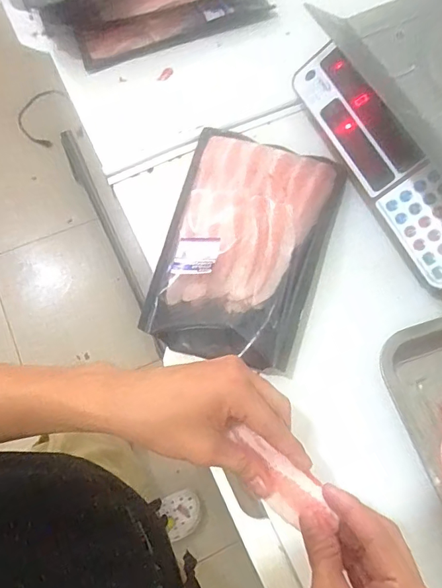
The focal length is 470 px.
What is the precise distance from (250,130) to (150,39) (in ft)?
0.68

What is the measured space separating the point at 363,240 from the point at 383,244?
0.03 meters

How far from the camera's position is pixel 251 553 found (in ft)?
1.53

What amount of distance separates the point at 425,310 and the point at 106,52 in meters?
0.56

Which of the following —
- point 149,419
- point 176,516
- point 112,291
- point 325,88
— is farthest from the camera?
point 112,291

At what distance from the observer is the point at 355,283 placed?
0.54m

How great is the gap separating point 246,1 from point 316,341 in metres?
0.51

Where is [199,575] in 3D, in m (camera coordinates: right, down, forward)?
(-0.061, 0.793, 1.312)

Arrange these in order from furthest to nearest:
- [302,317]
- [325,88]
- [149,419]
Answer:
[325,88] > [302,317] > [149,419]

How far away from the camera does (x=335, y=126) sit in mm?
588

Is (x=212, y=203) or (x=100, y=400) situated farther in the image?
(x=212, y=203)

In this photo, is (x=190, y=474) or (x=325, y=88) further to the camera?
(x=190, y=474)

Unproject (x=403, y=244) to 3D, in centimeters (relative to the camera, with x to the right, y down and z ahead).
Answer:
(21.2, -5.8, 54.1)

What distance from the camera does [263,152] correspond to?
594mm

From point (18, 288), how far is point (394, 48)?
4.863 ft

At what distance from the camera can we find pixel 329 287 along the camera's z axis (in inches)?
20.91

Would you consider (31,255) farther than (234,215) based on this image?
Yes

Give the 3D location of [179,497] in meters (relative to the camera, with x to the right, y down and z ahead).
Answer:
(-0.120, 0.593, 1.352)

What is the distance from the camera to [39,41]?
2.310 ft

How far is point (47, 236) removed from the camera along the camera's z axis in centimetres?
170.7

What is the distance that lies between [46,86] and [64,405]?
1.90 meters

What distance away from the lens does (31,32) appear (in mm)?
690

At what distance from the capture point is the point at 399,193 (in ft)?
1.77
